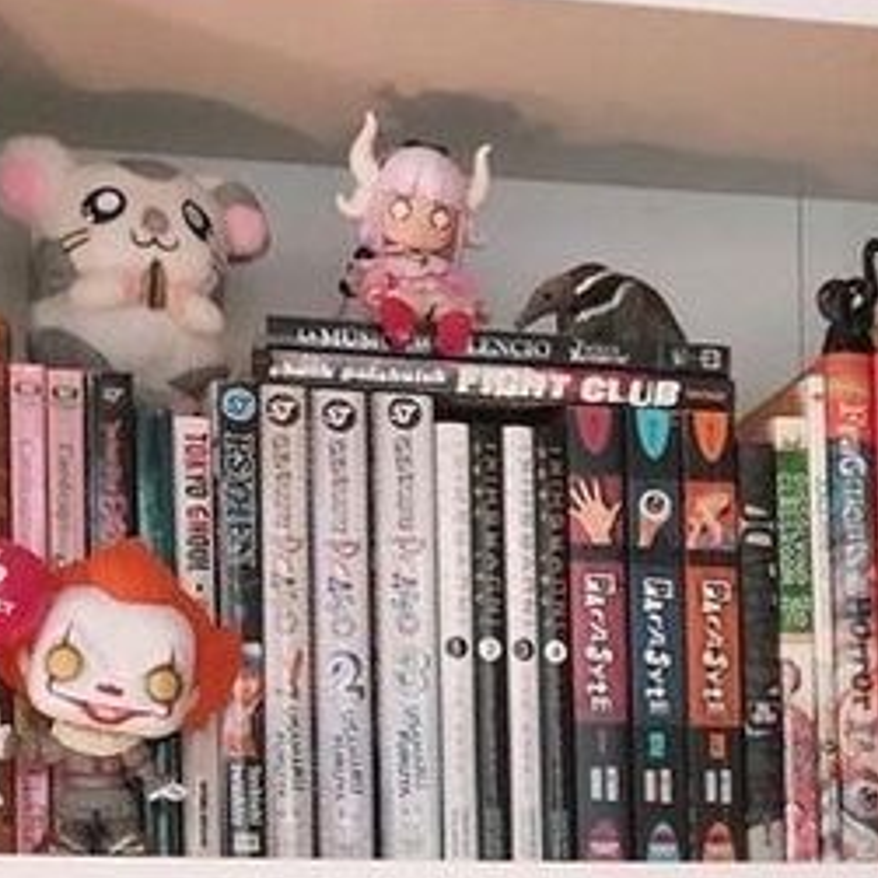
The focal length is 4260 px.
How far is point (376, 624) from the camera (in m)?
1.60
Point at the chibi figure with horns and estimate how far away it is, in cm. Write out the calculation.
Pixel: (414, 239)
Edges: (369, 110), (432, 348)
Apparent span = √((432 - 369)² + (348 - 110)²) = 246 px
True span ≈ 9.5 cm
Depth = focal length × true span / apparent span = 4260 × 9.5 / 246 = 164.5 cm
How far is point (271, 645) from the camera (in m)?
1.59
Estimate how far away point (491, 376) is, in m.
1.61
